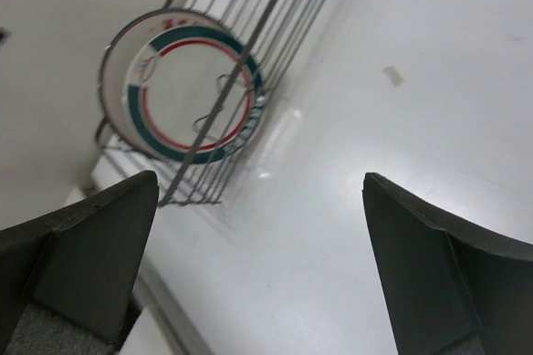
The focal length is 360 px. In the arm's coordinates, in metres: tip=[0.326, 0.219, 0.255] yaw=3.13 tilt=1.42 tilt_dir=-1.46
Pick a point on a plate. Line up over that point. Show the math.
Plate: pixel (178, 74)
Going straight down, the gripper lands at: (434, 259)
Error right in the picture ≈ -0.224 m
Error up in the picture ≈ 0.224 m
Picture right, in the arm's axes = (cos(yaw), sin(yaw)) = (cos(3.13), sin(3.13)) = (-1.000, 0.012)
Picture up, in the arm's axes = (-sin(yaw), cos(yaw)) = (-0.012, -1.000)
Move = error right × picture right + error up × picture up = -0.224 × (-1.000, 0.012) + 0.224 × (-0.012, -1.000) = (0.221, -0.227) m
Target = tip + move = (0.326, 0.219) + (0.221, -0.227) = (0.547, -0.008) m
Distance to move = √(0.221² + (-0.227)²) = 0.317 m
Lined up to begin with (within 0.02 m)? 0.317 ≥ 0.02, so no
